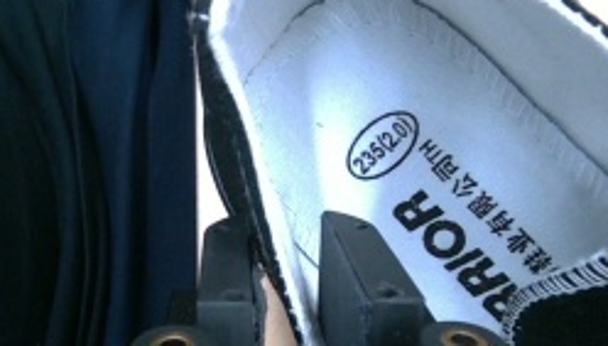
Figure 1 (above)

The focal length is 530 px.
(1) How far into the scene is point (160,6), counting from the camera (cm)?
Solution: 25.0 centimetres
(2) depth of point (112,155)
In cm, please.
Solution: 22.4 centimetres
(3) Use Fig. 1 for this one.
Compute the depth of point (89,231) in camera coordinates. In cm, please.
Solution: 21.2 centimetres
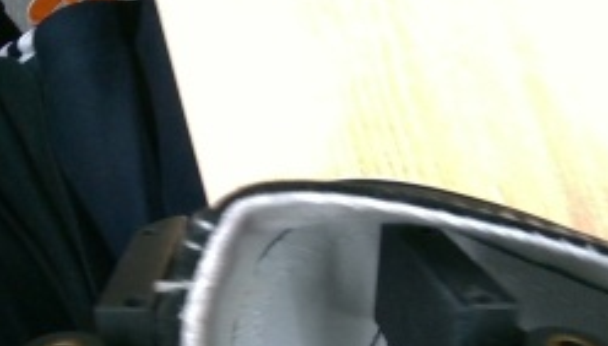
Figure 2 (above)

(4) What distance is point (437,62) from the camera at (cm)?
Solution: 14.0 centimetres
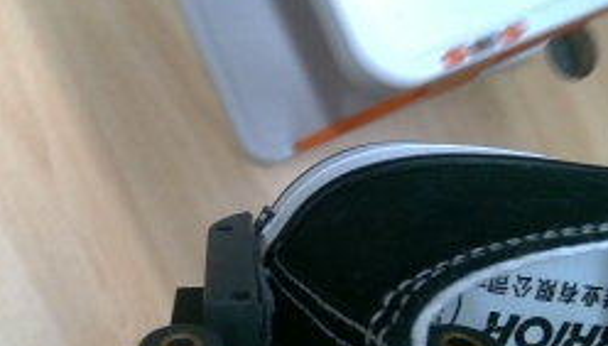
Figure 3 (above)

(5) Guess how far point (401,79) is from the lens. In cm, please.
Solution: 19.0 centimetres
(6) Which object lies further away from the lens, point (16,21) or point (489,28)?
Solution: point (16,21)
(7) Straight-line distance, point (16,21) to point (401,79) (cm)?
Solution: 24.6 centimetres
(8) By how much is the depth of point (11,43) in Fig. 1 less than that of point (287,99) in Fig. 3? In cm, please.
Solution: 11.6 centimetres
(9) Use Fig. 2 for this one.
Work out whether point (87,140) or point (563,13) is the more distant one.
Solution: point (87,140)
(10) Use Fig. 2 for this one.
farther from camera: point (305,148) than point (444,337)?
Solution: yes
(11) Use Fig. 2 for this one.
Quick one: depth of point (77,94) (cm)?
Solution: 19.8 centimetres
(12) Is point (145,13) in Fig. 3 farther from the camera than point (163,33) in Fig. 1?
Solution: yes
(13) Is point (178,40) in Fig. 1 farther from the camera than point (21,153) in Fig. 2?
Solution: yes
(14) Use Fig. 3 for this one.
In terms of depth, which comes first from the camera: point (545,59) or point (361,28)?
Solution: point (361,28)
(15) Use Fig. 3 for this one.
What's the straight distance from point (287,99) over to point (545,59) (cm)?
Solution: 20.3 centimetres
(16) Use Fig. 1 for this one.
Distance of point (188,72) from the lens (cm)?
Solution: 23.5 centimetres
